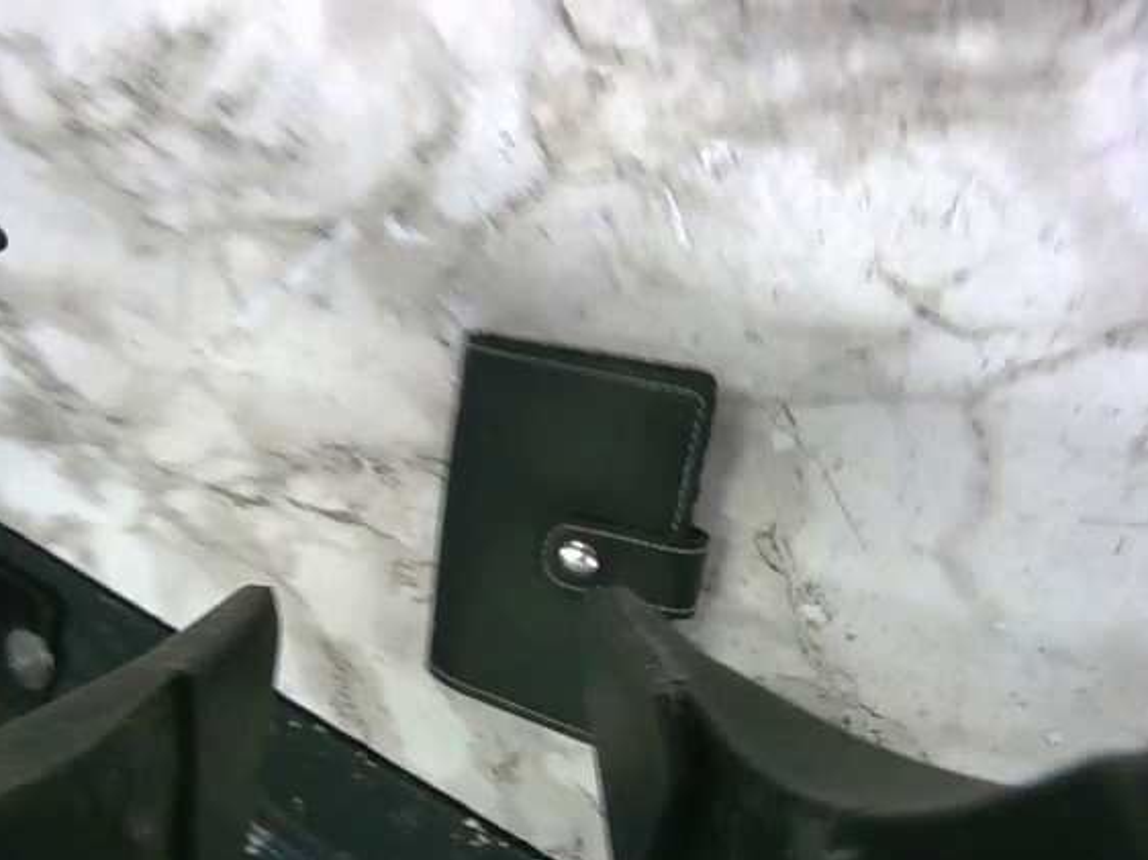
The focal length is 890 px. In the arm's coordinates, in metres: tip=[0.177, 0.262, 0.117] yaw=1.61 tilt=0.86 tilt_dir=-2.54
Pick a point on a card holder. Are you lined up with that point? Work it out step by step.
Card holder: pixel (583, 423)
Where the gripper would land if it went straight down: (638, 510)
Offset right in the picture ≈ -0.016 m
Offset up in the picture ≈ 0.022 m
Picture right, in the arm's axes = (cos(yaw), sin(yaw)) = (cos(1.61), sin(1.61)) = (-0.039, 0.999)
Picture up, in the arm's axes = (-sin(yaw), cos(yaw)) = (-0.999, -0.039)
Move = offset right × picture right + offset up × picture up = -0.016 × (-0.039, 0.999) + 0.022 × (-0.999, -0.039) = (-0.021, -0.017) m
Goal = tip + move = (0.177, 0.262) + (-0.021, -0.017) = (0.156, 0.245) m
Length of the move = √((-0.021)² + (-0.017)²) = 0.027 m
Lined up (within 0.02 m)? 0.027 ≥ 0.02, so no
